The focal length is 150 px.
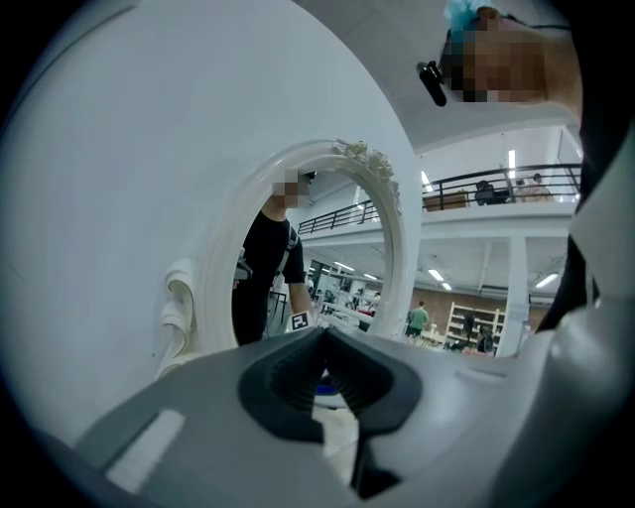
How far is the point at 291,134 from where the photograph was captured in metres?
0.264

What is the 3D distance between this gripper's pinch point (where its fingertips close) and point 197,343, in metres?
0.197

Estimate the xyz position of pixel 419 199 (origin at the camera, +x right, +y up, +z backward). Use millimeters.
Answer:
(545, 300, -714)

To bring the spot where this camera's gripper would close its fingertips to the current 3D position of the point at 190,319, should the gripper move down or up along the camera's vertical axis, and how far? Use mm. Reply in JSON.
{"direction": "down", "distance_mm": 35}

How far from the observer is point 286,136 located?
25.9 centimetres

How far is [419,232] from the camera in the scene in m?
0.686

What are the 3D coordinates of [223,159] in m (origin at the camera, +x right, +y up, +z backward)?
(-0.161, 0.157, -0.197)

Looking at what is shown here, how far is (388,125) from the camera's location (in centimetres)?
53.8

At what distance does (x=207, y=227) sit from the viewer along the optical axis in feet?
0.638

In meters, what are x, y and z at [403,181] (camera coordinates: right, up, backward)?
(0.368, 0.326, -0.579)

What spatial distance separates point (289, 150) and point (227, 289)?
0.244 metres

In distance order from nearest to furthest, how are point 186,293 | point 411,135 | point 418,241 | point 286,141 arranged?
point 186,293 → point 286,141 → point 418,241 → point 411,135

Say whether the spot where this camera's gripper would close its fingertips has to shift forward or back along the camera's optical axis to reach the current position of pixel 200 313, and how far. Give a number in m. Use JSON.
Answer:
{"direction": "forward", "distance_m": 0.047}

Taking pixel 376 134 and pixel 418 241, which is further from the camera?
pixel 418 241

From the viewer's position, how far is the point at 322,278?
497.6 centimetres

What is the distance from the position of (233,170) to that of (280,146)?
0.355 feet

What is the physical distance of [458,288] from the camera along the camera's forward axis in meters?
4.169

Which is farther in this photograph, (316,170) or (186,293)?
(316,170)

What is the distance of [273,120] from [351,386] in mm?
413

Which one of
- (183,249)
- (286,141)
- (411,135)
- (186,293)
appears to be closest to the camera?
(186,293)

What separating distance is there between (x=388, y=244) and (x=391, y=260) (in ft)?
0.183

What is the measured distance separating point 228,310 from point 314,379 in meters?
0.153

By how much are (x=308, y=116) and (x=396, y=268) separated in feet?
1.686

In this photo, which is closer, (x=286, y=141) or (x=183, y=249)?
(x=183, y=249)

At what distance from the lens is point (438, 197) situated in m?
2.463

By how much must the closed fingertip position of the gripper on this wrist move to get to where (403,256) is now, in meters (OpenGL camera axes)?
(0.267, 0.044, -0.351)

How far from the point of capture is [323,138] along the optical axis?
27.4 cm
